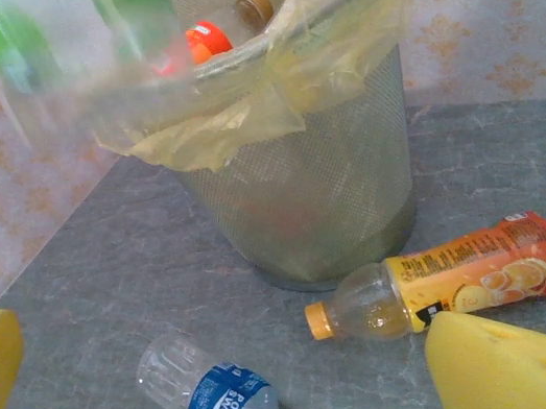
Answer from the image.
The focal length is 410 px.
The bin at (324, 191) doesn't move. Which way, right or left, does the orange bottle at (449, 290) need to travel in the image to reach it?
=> left
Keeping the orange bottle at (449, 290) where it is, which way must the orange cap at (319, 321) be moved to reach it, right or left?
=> right
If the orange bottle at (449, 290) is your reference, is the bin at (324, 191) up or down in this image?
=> up
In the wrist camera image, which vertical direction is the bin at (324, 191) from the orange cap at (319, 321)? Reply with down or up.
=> up
